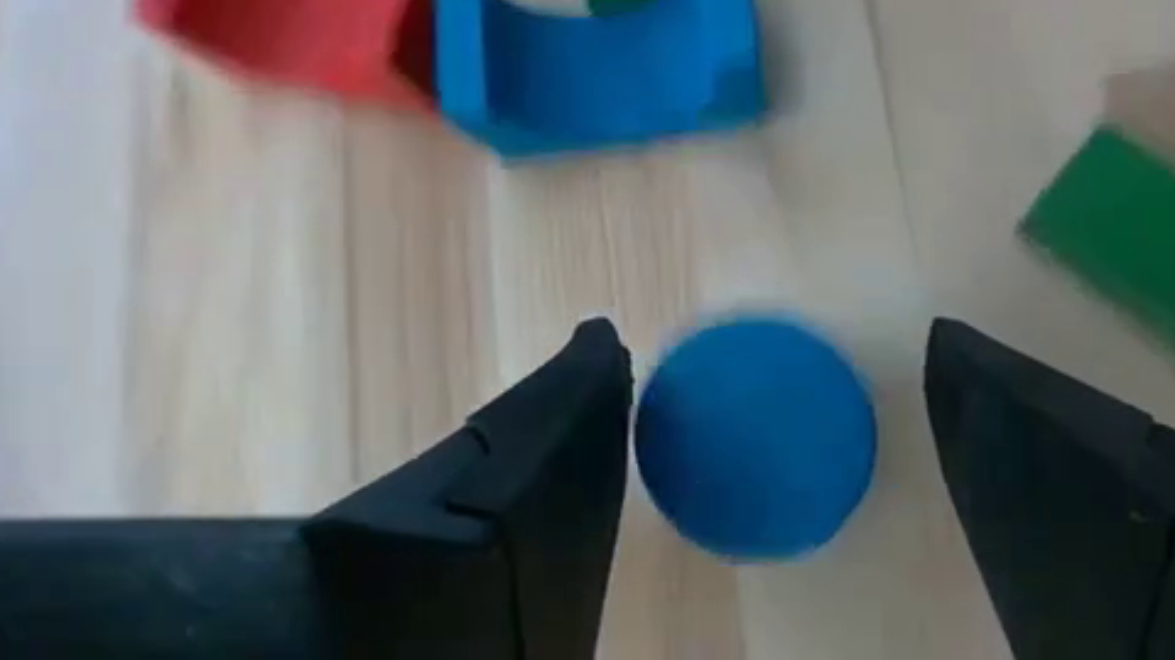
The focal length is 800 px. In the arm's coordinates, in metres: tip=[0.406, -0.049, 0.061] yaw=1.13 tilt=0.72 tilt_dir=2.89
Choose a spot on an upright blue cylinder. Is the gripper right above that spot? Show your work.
Upright blue cylinder: at (754, 437)
Where the gripper would land: (778, 365)
Offset right in the picture: about -0.002 m
Offset up in the picture: about -0.011 m
Picture right, in the arm's axes = (cos(yaw), sin(yaw)) = (cos(1.13), sin(1.13)) = (0.427, 0.904)
Picture up, in the arm's axes = (-sin(yaw), cos(yaw)) = (-0.904, 0.427)
Move = offset right * picture right + offset up * picture up = -0.002 * (0.427, 0.904) + (-0.011) * (-0.904, 0.427) = (0.009, -0.007) m
Target = tip + move = (0.406, -0.049) + (0.009, -0.007) = (0.415, -0.056) m
Distance to move = sqrt(0.009^2 + (-0.007)^2) = 0.011 m
Lined up (within 0.02 m)? 0.011 < 0.02, so yes
